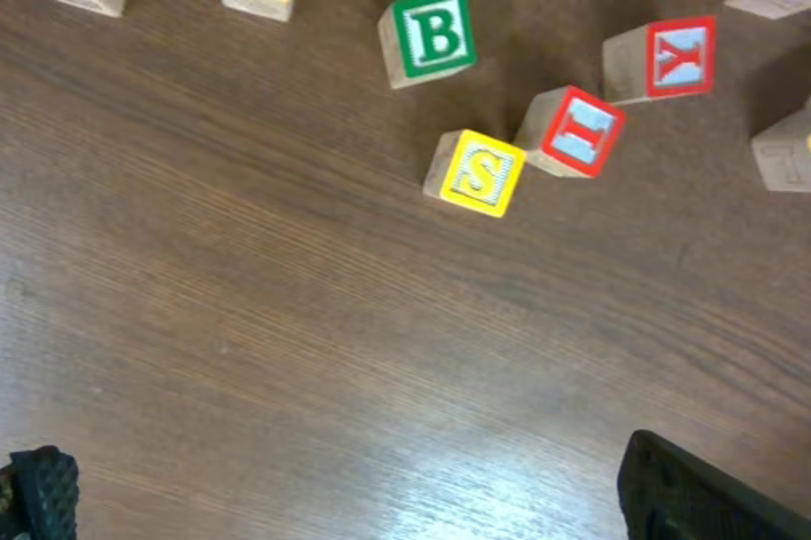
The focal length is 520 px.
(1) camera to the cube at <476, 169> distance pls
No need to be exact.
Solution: 22 centimeters from the camera.
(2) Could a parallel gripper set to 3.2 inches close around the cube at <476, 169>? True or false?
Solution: true
